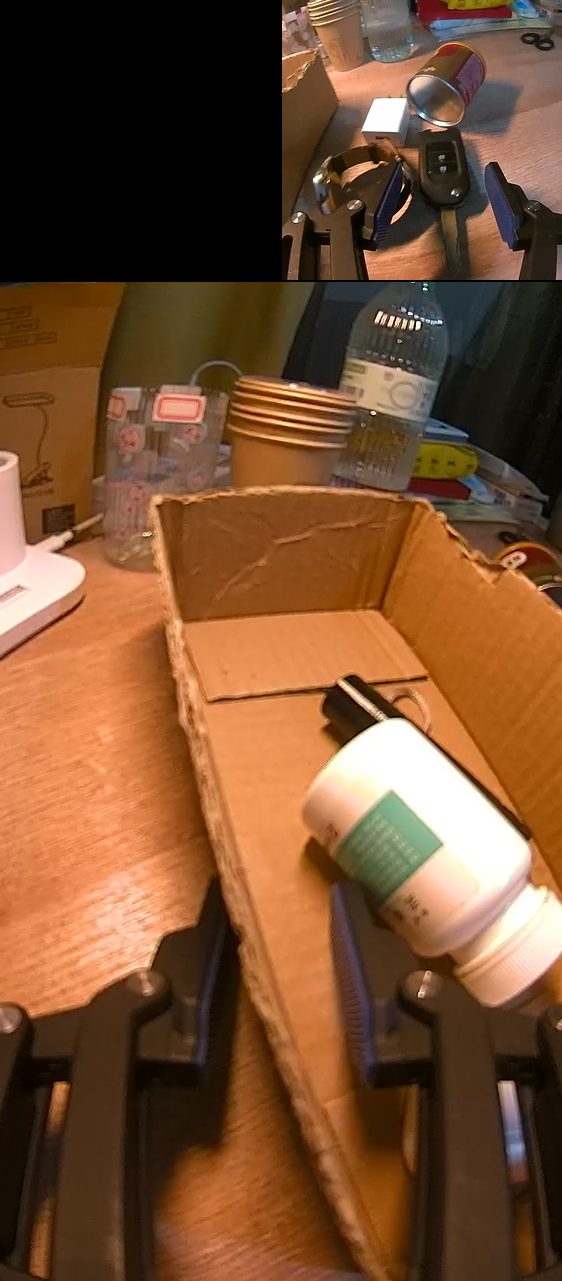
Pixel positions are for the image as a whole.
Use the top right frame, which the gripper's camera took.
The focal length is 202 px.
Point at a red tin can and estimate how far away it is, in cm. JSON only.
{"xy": [450, 83], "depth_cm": 14.7}
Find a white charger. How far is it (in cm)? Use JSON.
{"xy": [387, 122], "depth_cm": 16.2}
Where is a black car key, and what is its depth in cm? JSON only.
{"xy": [445, 174], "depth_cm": 12.8}
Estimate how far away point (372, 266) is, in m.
0.097
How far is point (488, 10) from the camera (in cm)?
33.7
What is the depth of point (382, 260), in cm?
10.1
